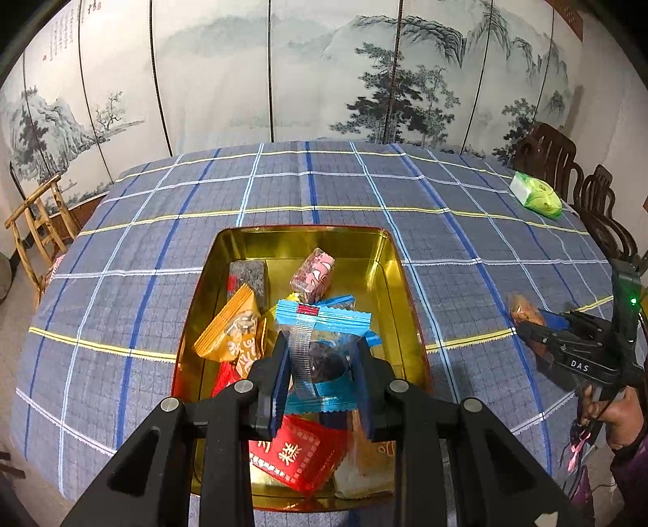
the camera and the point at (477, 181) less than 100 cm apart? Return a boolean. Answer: true
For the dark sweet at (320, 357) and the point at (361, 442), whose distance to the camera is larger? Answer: the point at (361, 442)
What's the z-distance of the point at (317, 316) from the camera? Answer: 10.6 cm
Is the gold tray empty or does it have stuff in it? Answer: It has several wrapped packets in it.
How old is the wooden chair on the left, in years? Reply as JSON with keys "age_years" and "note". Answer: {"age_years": null, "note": "can't tell the chair's age from the photo"}
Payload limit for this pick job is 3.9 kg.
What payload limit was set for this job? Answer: The payload limit is 3.9 kg.
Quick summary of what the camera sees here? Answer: A gripper reaches over a gold tray of wrapped snacks on a blue checked tablecloth, with a painted landscape screen behind and a hand holding another black device at the right.
